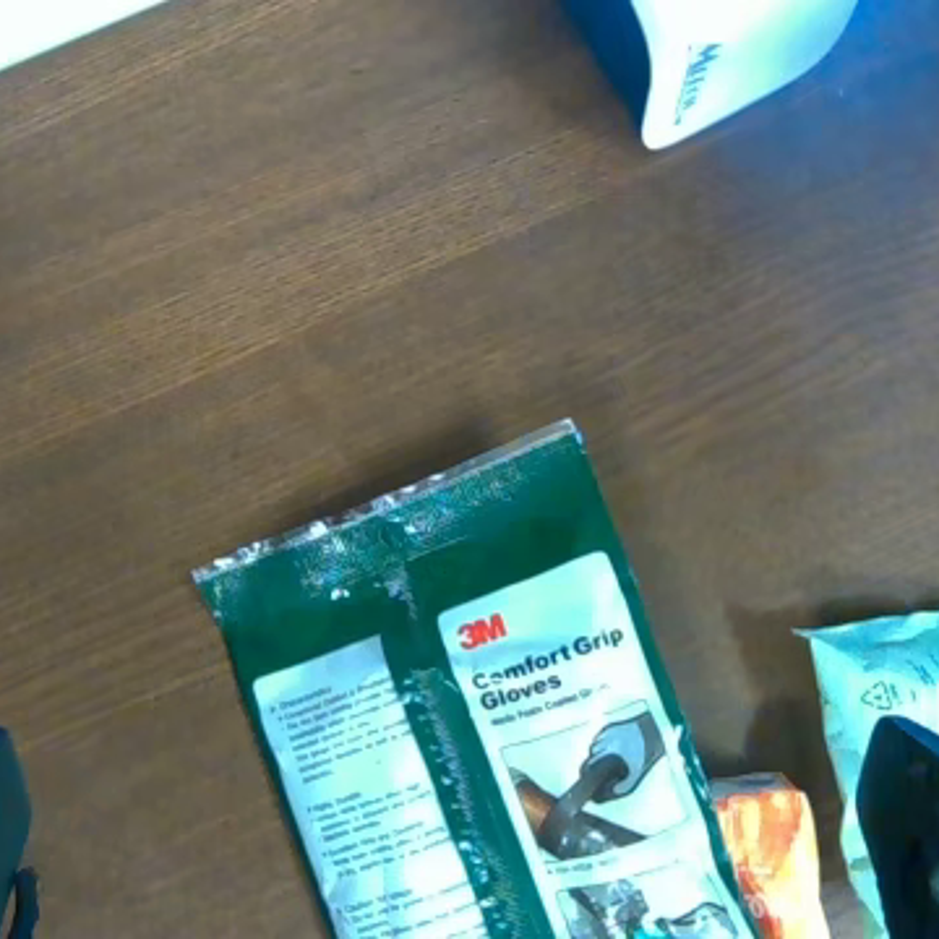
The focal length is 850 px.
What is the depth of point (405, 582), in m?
0.282
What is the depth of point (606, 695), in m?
0.266
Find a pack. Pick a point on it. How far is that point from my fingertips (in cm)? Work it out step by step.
Where the fingertips would meet: at (440, 771), depth ≈ 9.5 cm
Pack: at (478, 747), depth ≈ 27.1 cm
Ahead = object depth - fingertip depth = 27.1 - 9.5 = 17.6 cm
Right of the fingertips ≈ 1.1 cm
Down from the fingertips ≈ 5.5 cm
Distance = √(ahead² + right² + down²) = √(17.6² + 1.1² + 5.5²) = 18.5 cm
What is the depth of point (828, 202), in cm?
32.5
